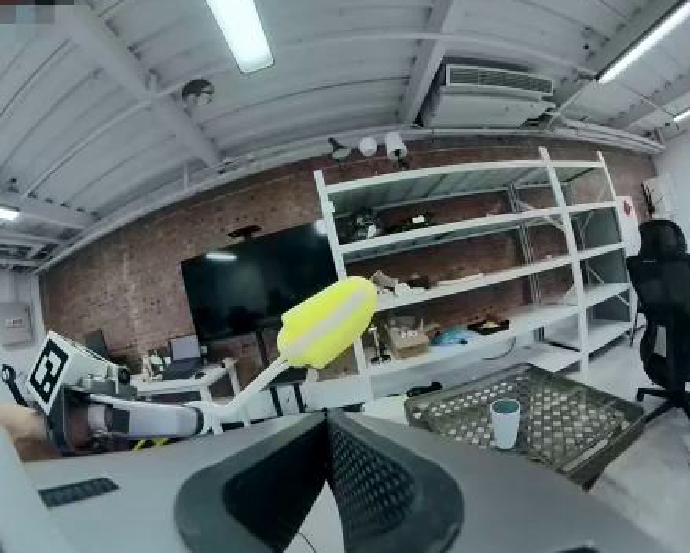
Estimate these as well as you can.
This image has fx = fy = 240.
(1) Is the spot at pixel <311, 168> in excess of 1m from the lens?
A: No
B: Yes
Solution: B: Yes
(2) So how much further back is the spot at pixel <315, 168> than the spot at pixel <278, 281>, then?
A: 0.15m
B: 0.55m
C: 0.29m
D: 0.08m
Solution: B: 0.55m
(3) How far back from the lens is the spot at pixel <333, 264>?
A: 0.78m
B: 1.68m
Solution: B: 1.68m
(4) What's the distance to the spot at pixel <412, 124> from the camera position?
A: 1.38m
B: 2.21m
C: 0.54m
D: 0.86m
Solution: B: 2.21m
(5) The spot at pixel <249, 203> — depth?
A: 2.18m
B: 1.53m
C: 3.10m
D: 4.41m
Solution: A: 2.18m
(6) Could you tell me how far apart the spot at pixel <511, 208> and the spot at pixel <412, 124> really are?
A: 3.15m
B: 2.05m
C: 1.33m
D: 4.84m
Solution: C: 1.33m
